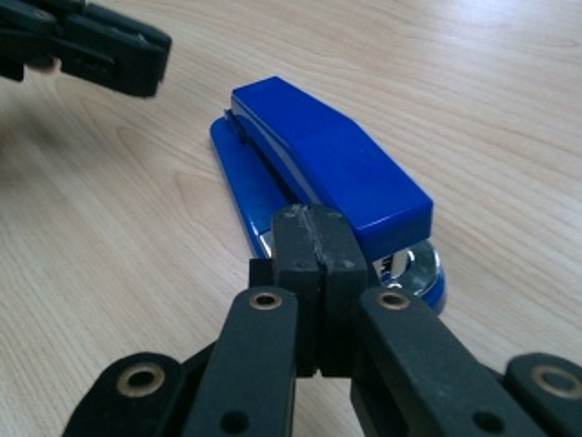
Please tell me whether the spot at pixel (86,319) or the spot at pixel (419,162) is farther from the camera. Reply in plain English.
The spot at pixel (419,162) is further away.
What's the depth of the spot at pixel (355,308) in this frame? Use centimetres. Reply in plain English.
Maybe 7.6 centimetres.
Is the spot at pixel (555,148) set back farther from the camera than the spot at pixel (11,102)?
no
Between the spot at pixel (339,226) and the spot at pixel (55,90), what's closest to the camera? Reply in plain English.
The closer one is the spot at pixel (339,226).
